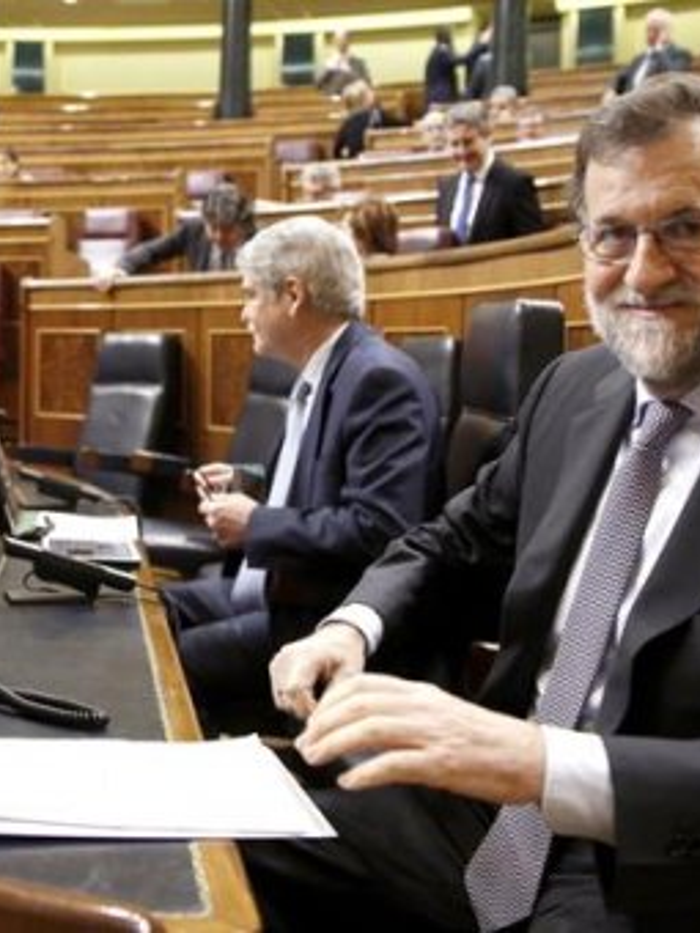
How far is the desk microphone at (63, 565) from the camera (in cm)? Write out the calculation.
Opposite edges: (4, 548), (135, 588)
Actual size across the view ≈ 16.5 cm
Size in the image = √((135 - 4)² + (588 - 548)²) = 137 px
Focal length ≈ 1160 px
Distance from the camera = focal length × actual size / size in the image = 1160 × 16.5 / 137 = 139.7 cm
